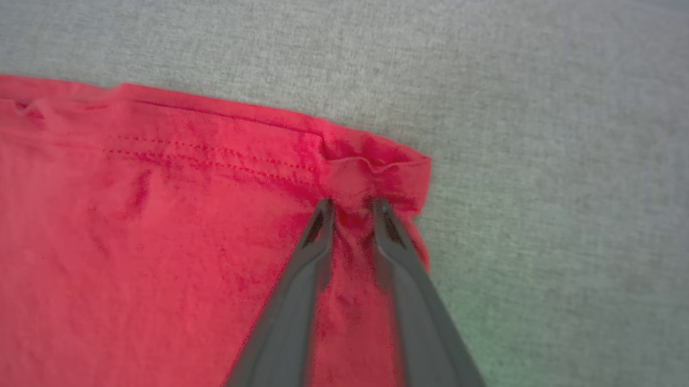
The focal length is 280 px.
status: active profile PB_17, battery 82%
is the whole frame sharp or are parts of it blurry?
Parts are blurry, especially the gripper
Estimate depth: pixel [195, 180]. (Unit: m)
0.103 m
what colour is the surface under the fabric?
Grey
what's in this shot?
A two-fingered gripper is at the stitched edge of a piece of red fabric lying on a plain grey textured surface.
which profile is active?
The active profile is PB_17.
